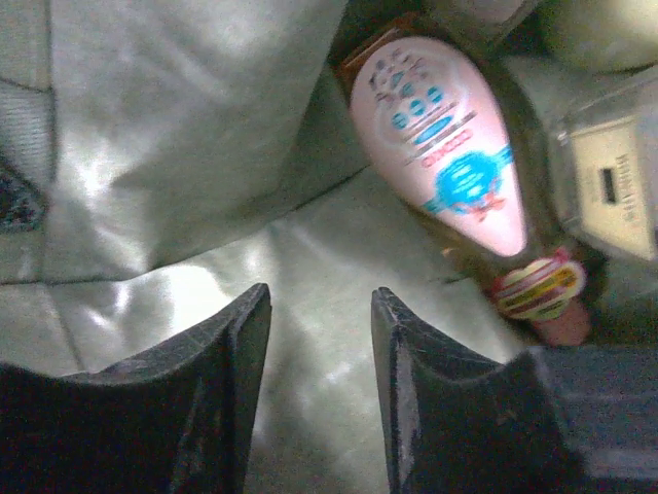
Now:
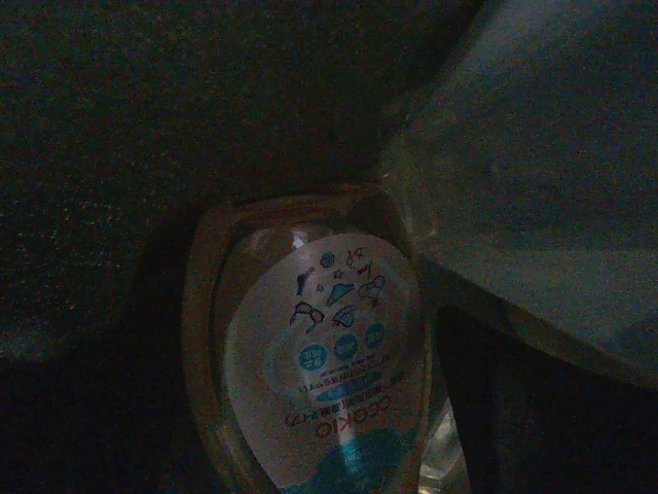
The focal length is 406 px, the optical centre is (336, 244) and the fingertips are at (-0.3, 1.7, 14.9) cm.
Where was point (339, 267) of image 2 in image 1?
[390, 65]
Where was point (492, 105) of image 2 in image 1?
out of view
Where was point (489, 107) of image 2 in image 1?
out of view
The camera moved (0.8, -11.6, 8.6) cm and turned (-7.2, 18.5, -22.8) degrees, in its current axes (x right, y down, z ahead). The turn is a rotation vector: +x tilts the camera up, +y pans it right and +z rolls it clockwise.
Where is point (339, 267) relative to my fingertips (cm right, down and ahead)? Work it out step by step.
Match in image 1: (390, 65)
Lens distortion: small
With the camera's turn undone = (390, 65) rotated by (7.2, -18.5, 22.8) degrees = (340, 16)
Shift in y = 16 - 267 = -251 px
Pixels from centre = 16 - 244 = -228 px
Depth = (focal length × move down - pixels from centre × move ahead) / shift = (406 × (-11.6) - (-228) × 8.6) / (-251) = (-4709.6 - (-1960.8)) / (-251) = -2748.8 / (-251) = 11.0 cm
Right of the camera = (x - centre x) × depth / focal length = (339 - 336) × 11.0 / 406 = 0.1 cm
Down from the camera = (y - centre y) × depth / focal length = (267 - 244) × 11.0 / 406 = 0.6 cm
From the fingertips = (right, down, depth) - fingertips = (0.1, 0.6, 11.0) - (-0.3, 1.7, 14.9) = (0.4, -1.1, -3.9) cm
Between the fingers? no
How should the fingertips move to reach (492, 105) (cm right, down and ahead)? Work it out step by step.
Match in image 1: out of view, so can't triangulate
Depth ≈ 15.1 cm
Right of the camera = (x - centre x) × depth / focal length = (492 - 336) × 15.1 / 406 = 5.8 cm
Down from the camera = (y - centre y) × depth / focal length = (105 - 244) × 15.1 / 406 = -5.2 cm
From the fingertips = (right, down, depth) - fingertips = (5.8, -5.2, 15.1) - (-0.3, 1.7, 14.9) = (6.1, -6.9, 0.2) cm
Between the fingers? no
